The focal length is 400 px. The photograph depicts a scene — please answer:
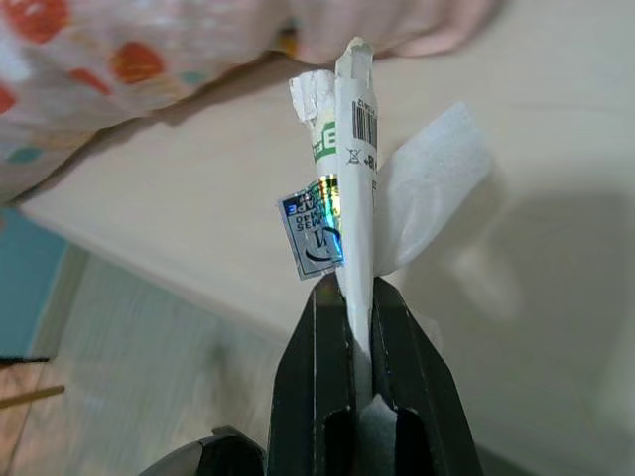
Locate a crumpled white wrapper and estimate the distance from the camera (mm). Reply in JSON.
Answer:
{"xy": [351, 178], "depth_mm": 99}

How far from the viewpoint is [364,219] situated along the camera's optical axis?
3.72 inches

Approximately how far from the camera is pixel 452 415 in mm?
66

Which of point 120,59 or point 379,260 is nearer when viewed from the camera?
point 379,260

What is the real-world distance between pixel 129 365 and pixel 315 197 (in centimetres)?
96.4

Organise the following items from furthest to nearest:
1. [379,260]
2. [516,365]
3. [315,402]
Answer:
[516,365] > [379,260] > [315,402]

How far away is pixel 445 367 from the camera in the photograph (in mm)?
75

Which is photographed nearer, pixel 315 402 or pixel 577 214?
pixel 315 402

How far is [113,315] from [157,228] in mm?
851

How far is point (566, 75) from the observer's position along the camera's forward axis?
0.506 feet

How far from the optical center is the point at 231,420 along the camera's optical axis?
0.761 meters

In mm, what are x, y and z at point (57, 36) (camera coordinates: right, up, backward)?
(-132, 100, -203)

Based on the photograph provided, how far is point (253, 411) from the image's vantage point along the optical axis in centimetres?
74.3

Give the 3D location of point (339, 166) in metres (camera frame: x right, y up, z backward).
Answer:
(0.006, 0.017, -0.102)

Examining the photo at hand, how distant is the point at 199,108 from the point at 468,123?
0.207 meters

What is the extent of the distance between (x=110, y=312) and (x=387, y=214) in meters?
1.060

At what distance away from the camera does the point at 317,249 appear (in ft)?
0.326

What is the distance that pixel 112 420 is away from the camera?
89.2 centimetres
